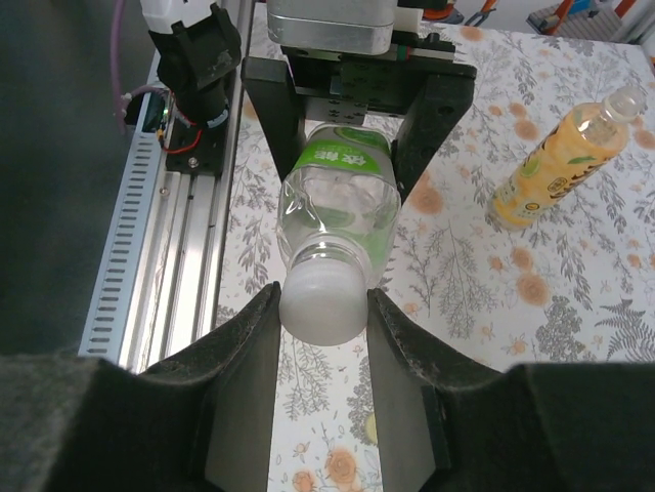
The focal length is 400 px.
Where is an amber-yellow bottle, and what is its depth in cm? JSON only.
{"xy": [592, 133], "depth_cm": 37.5}
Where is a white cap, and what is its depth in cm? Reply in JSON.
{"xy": [323, 306], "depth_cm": 13.8}
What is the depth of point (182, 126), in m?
0.529
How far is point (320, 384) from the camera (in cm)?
42.0
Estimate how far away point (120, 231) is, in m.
0.467
